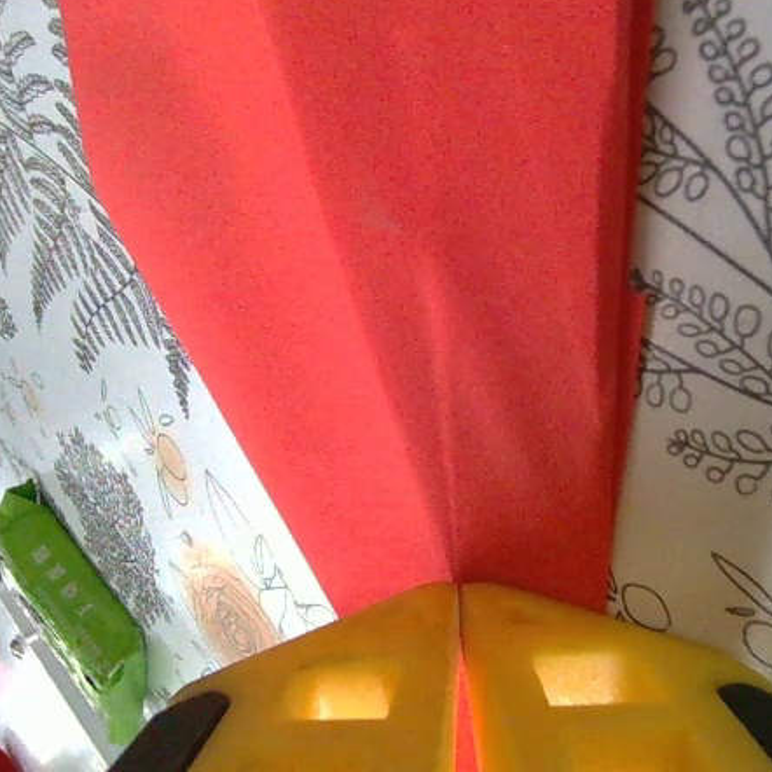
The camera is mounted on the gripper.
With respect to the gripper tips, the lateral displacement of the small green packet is 11cm to the left.
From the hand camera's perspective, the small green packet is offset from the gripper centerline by 8cm down.
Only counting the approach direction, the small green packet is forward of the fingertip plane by 7cm.
